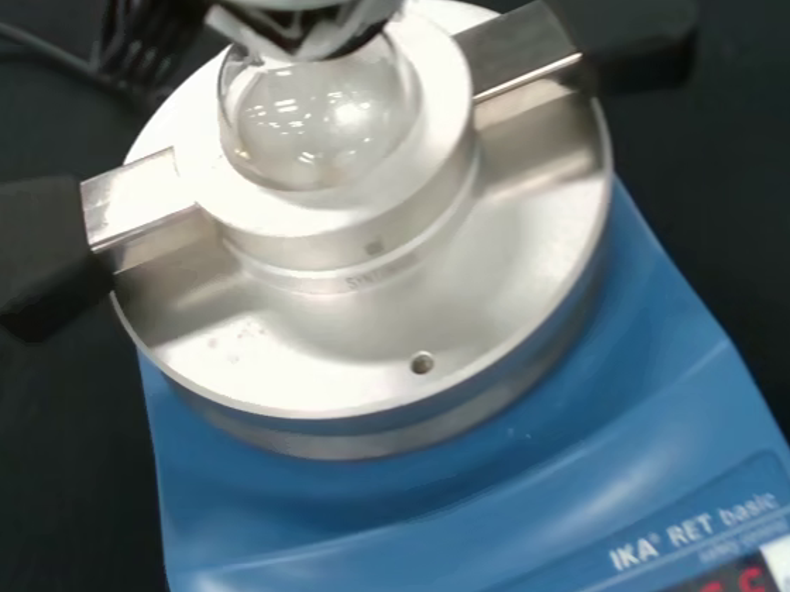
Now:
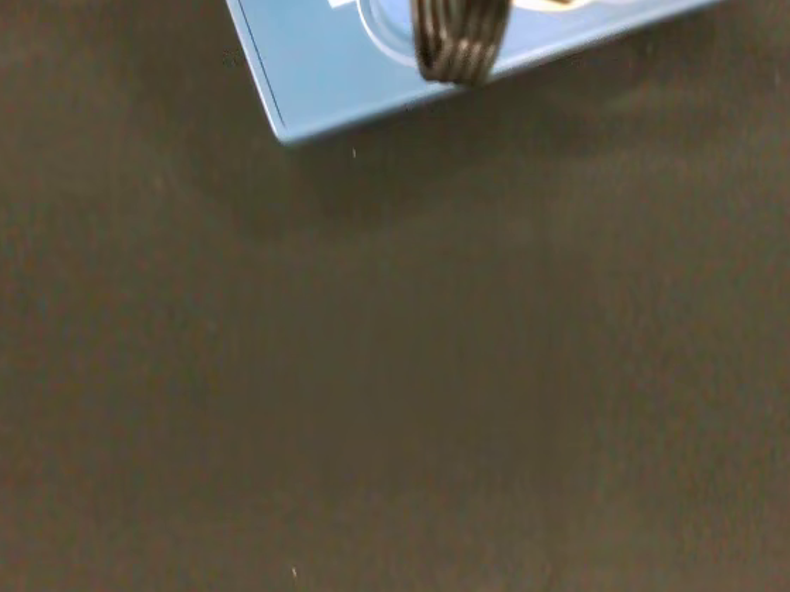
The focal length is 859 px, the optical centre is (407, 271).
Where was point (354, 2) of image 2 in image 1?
out of view
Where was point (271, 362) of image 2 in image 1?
out of view
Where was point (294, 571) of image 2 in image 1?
out of view
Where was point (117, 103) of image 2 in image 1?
out of view
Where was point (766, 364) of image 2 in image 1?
out of view
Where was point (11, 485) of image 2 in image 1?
out of view
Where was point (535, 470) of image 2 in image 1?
out of view
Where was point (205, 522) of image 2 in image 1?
out of view
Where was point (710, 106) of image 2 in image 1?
out of view
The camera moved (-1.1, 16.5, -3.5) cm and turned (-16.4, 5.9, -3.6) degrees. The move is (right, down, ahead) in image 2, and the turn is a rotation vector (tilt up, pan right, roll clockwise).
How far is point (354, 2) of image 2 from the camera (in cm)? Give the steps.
Match in image 1: out of view, so can't triangulate
Depth by eye ≈ 26.6 cm
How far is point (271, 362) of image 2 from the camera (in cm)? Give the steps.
Match in image 1: out of view, so can't triangulate
Depth by eye ≈ 27.6 cm
